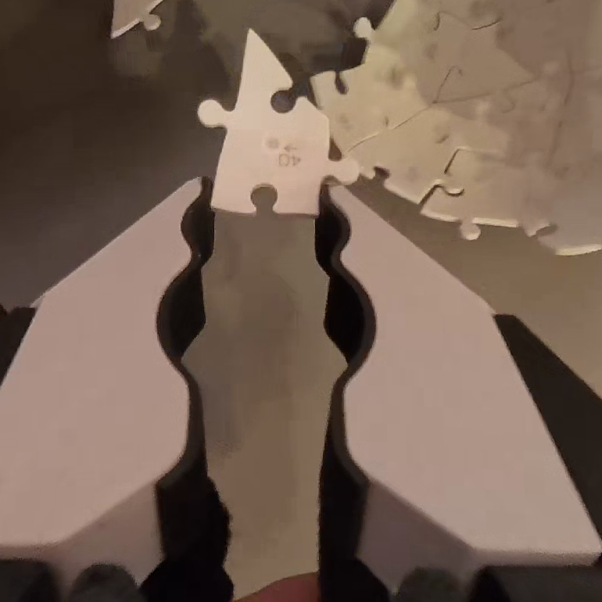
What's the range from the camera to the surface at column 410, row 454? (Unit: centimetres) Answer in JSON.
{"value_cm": 7.6}

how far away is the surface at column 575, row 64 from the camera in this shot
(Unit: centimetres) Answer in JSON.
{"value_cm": 16.6}

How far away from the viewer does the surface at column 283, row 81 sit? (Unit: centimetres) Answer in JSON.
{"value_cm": 13.4}

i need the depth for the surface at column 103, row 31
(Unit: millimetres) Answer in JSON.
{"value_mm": 203}

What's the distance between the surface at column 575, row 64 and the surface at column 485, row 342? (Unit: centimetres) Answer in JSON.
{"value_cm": 11.2}

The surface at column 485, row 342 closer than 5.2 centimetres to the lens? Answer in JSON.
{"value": false}

